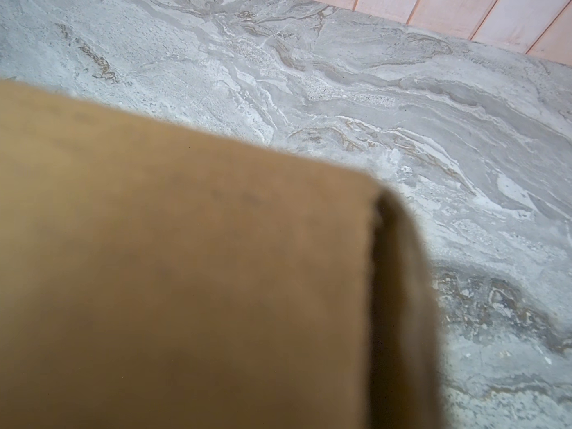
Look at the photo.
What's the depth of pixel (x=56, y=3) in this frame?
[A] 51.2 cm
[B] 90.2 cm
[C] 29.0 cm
[C] 29.0 cm
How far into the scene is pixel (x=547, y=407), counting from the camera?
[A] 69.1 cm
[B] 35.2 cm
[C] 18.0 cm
[C] 18.0 cm
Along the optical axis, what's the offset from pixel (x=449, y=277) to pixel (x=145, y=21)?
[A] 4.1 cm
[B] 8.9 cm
[B] 8.9 cm
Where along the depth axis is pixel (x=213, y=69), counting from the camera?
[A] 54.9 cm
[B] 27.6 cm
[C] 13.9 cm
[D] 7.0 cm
[B] 27.6 cm
